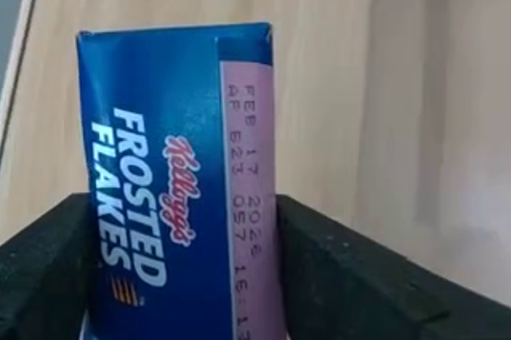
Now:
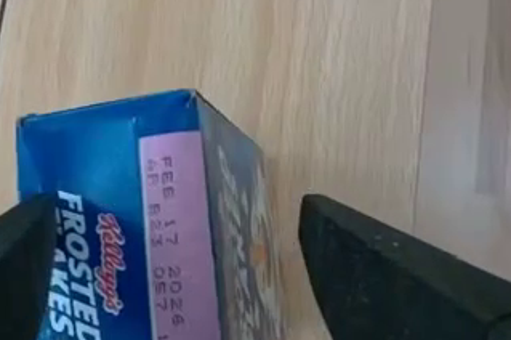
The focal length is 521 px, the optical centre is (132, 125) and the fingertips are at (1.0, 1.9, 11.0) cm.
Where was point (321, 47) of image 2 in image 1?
[280, 97]
